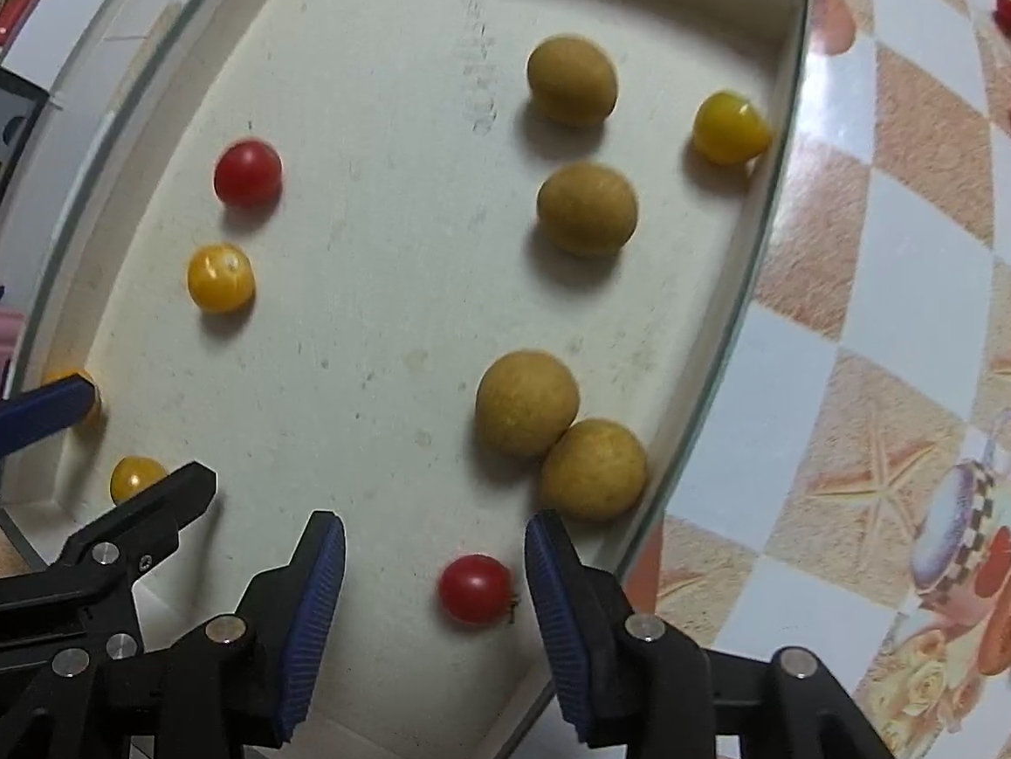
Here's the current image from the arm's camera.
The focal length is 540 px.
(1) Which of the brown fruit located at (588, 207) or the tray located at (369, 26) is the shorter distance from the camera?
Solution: The nearer one is the brown fruit.
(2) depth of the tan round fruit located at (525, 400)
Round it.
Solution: Close to 12cm.
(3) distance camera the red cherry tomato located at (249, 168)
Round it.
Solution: I'd say 15cm.
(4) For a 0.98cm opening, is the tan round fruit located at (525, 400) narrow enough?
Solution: No
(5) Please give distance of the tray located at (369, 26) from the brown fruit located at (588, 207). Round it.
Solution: Roughly 12cm in a straight line.
